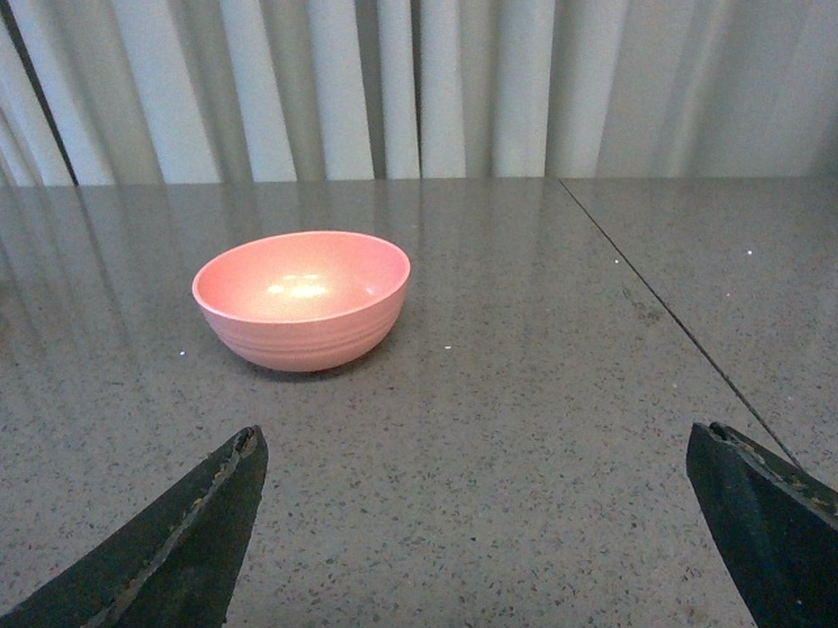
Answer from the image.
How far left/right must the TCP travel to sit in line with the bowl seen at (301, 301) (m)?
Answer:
left 0.10
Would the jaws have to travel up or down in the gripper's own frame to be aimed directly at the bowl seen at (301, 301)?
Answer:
down
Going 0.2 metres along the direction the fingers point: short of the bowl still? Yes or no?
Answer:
Yes
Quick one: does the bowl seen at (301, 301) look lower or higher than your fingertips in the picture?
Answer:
Higher
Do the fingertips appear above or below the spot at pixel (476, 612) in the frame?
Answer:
Above
